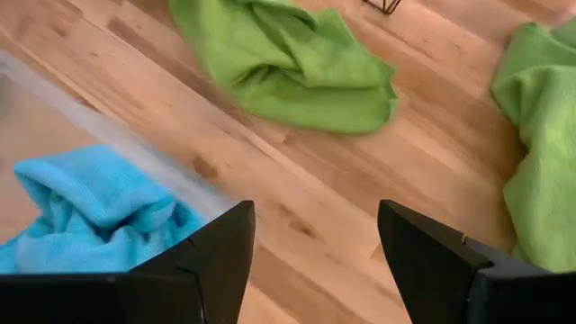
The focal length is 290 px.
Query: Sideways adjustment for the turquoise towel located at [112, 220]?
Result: Close to 0.149 m to the left.
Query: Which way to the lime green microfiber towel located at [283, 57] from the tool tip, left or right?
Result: Left.
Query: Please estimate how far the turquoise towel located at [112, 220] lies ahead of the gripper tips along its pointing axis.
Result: Estimated 0.094 m.
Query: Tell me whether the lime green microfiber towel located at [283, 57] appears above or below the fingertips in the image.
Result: The lime green microfiber towel located at [283, 57] appears above the fingertips in the image.
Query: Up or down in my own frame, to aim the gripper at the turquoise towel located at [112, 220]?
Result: In the end effector's frame, the vertical direction toward the turquoise towel located at [112, 220] is down.
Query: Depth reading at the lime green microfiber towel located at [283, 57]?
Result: It's about 0.299 m away.
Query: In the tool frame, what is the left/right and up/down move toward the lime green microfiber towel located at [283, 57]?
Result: Move the gripper 0.022 m to the left and 0.051 m up.
